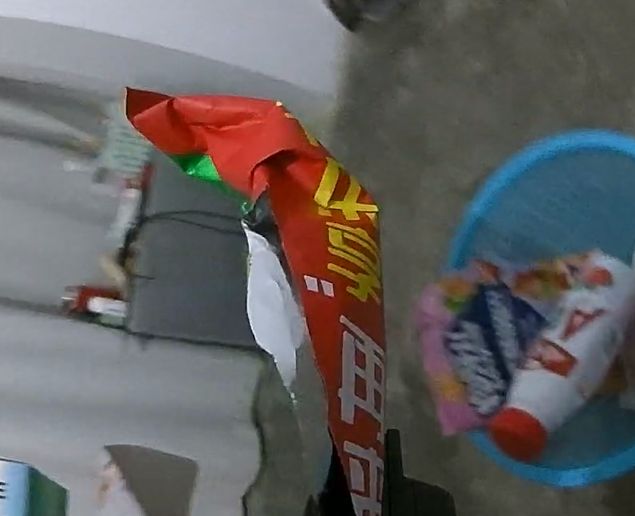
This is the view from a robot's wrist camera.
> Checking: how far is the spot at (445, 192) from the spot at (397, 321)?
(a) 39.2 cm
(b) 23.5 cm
b
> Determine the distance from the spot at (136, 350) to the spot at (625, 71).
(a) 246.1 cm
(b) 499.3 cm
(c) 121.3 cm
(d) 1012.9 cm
c
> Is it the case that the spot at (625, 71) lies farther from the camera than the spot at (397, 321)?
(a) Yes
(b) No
b
